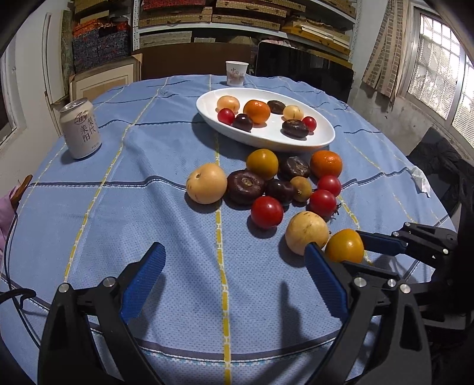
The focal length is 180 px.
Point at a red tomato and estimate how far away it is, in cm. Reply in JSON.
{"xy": [267, 210], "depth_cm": 15.7}
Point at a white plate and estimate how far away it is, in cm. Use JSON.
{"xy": [278, 141], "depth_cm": 21.3}
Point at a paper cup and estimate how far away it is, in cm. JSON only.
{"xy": [236, 68], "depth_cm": 46.5}
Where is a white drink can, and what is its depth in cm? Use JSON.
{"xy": [86, 126], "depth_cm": 19.3}
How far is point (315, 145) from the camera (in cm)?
22.3
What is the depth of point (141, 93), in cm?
43.0
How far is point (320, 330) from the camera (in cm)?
10.3
